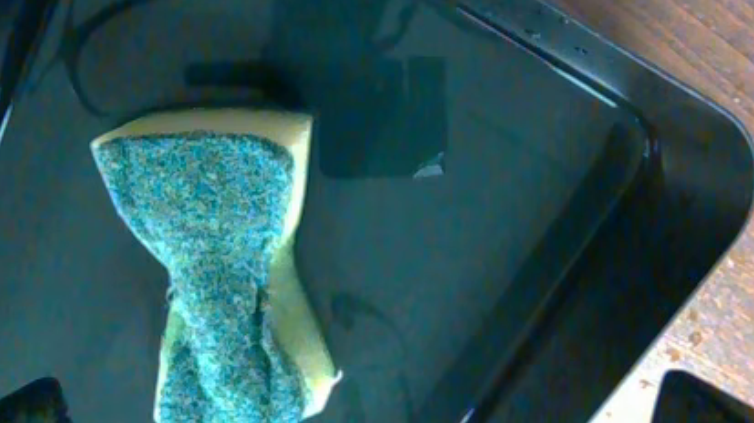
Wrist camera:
how to center the jaws on the sponge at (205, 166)? left or right, up or down, how much
[centimetres]
I'd say 3.8 centimetres left and 1.6 centimetres up.
How far does the black tray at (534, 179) sit to either side of the jaws? [centimetres]
Maybe 5.2 centimetres right.
How far to go forward till I'm level with the sponge? [centimetres]
Something like 6.1 centimetres.
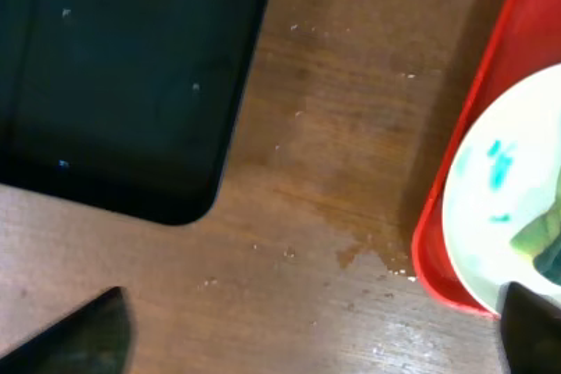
how to center the jaws on the black tray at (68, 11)? left or right, up or down, how much
[centimetres]
I'd say 14.8 centimetres left and 2.9 centimetres up.
How far to go forward till I'm level with the black tray? [centimetres]
Something like 20.4 centimetres.
